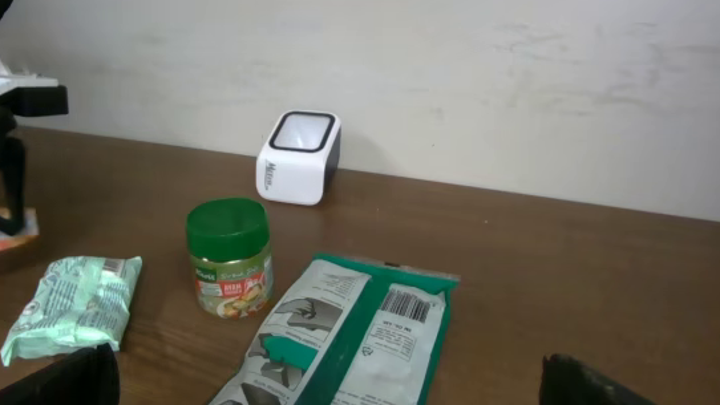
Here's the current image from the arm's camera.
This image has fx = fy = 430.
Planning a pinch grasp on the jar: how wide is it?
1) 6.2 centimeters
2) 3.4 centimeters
1) 6.2 centimeters

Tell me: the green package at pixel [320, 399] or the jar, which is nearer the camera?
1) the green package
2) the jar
1) the green package

